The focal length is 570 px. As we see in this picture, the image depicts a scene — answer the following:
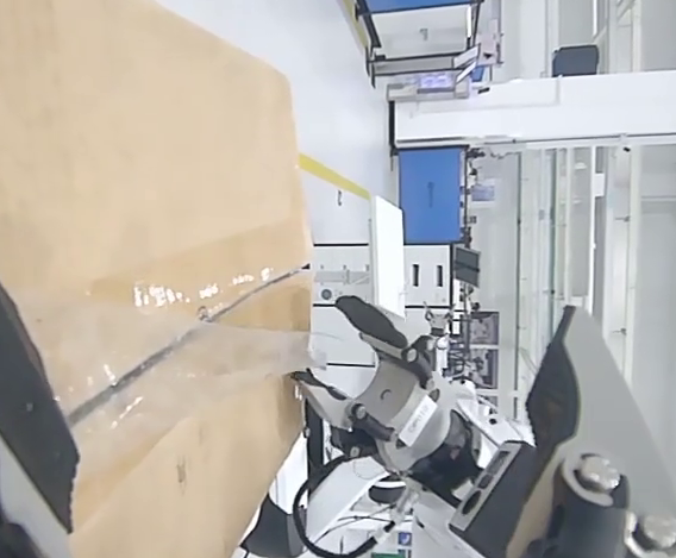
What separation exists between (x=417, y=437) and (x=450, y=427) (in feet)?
0.088

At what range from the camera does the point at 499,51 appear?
263.66 inches

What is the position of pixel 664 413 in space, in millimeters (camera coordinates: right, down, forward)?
(3639, 1508, 6585)

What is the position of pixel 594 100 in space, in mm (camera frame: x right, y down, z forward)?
(2670, -1868, 6169)

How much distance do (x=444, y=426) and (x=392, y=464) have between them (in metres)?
0.044

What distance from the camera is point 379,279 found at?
1681 mm

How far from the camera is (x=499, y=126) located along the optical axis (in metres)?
6.544

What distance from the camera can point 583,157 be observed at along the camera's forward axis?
7340mm

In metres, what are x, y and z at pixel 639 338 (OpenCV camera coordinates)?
(3.426, 0.682, 6.742)

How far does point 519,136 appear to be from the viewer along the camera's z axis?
649.8 centimetres

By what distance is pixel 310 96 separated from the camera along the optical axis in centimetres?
336.3

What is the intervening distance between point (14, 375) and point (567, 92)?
22.776 ft

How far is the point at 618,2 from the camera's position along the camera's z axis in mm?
6353

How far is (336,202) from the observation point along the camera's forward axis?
400.2 cm

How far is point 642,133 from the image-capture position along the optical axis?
608.6 cm
